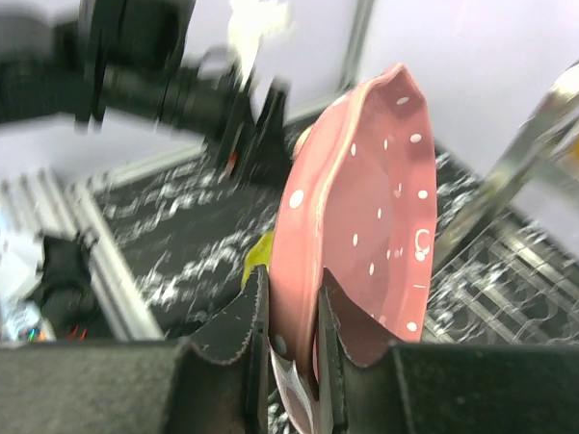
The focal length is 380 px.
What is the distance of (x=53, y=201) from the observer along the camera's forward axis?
26.46 inches

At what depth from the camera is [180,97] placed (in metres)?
0.321

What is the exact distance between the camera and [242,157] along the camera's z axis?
0.351 meters

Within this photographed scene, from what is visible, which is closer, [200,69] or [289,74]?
[200,69]

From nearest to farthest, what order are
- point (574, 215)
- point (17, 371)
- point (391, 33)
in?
point (17, 371) → point (574, 215) → point (391, 33)

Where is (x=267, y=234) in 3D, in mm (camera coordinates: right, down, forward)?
(-37, 30, 642)

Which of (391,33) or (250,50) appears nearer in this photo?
(250,50)

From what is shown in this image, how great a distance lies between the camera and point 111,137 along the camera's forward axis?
74.5cm

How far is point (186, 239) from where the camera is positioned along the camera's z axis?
0.647 meters

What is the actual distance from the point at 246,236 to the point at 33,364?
63.2 cm

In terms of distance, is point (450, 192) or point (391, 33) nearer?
point (450, 192)

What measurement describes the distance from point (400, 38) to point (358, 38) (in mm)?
117

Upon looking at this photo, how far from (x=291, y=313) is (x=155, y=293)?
51.9 cm

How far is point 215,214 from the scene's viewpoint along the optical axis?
2.249 feet

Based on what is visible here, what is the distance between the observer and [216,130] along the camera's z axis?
348 millimetres

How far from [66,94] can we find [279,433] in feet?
1.460

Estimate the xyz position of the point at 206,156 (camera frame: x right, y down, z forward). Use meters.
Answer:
(-0.168, -0.123, 0.772)

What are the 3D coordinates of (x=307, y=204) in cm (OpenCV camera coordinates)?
(0.6, -0.4, 12.1)

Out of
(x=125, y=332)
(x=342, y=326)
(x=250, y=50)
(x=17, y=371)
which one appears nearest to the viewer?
(x=17, y=371)

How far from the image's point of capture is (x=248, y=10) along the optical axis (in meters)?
0.323

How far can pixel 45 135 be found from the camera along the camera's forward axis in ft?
2.201

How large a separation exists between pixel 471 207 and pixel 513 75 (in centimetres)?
39.5

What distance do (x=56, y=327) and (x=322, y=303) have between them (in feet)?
1.800
